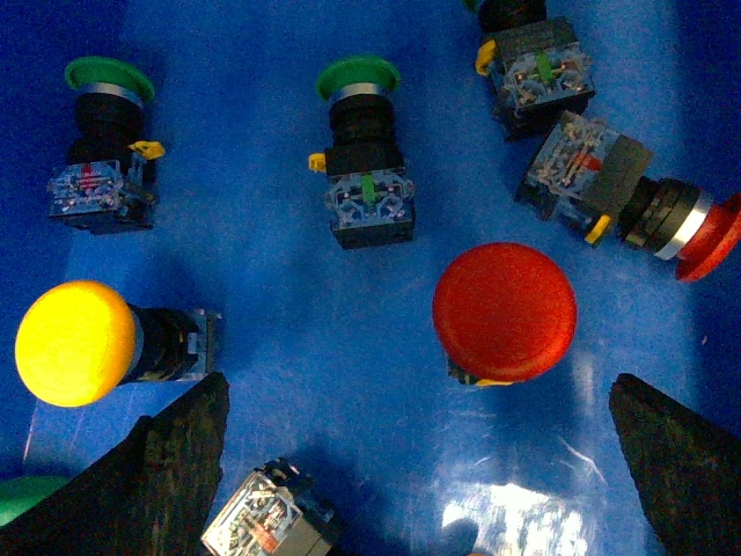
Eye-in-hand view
Input: If a cloth were dragged sideways across the view toward the left, which would be the final one it met, the red button at pixel (504, 312) or the yellow button at pixel (76, 342)?
(1) the red button (2) the yellow button
Output: 2
Input: If the camera were centred on the yellow button at pixel (76, 342) and should pan to centre the red button at pixel (504, 312), which pan direction would be an error, right or left?
(1) right (2) left
Output: 2
